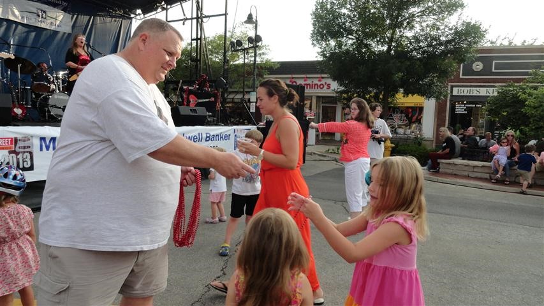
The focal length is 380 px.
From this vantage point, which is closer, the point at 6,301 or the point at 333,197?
the point at 6,301

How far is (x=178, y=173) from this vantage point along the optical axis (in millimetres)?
1836

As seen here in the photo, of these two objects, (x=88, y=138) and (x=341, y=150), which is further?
(x=341, y=150)

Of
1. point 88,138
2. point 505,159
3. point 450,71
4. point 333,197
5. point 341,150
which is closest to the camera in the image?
point 88,138

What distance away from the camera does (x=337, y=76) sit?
1739 cm

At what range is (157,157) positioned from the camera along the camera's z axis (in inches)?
60.2

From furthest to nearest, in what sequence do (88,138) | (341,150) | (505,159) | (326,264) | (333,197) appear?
1. (505,159)
2. (333,197)
3. (341,150)
4. (326,264)
5. (88,138)

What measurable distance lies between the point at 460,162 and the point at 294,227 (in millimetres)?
12004

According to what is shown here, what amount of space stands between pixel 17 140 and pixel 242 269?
17.3 ft

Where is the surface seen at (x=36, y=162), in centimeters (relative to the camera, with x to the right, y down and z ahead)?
(-361, 15, 581)

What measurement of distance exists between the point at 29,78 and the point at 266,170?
1033 cm

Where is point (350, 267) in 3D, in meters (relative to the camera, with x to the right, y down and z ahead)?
(0.82, 1.19, 3.96)

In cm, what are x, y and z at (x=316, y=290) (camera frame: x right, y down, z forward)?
(36, 113, 312)

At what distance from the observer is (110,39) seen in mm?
13891

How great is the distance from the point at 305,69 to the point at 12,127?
2386 cm

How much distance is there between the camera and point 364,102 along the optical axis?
5.16 m

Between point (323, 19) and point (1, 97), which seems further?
point (323, 19)

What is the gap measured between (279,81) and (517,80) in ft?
79.2

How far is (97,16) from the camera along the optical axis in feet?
43.7

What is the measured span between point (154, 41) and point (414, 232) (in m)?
1.56

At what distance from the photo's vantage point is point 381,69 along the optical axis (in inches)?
624

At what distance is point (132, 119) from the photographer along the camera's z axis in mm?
1487

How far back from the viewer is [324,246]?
457cm
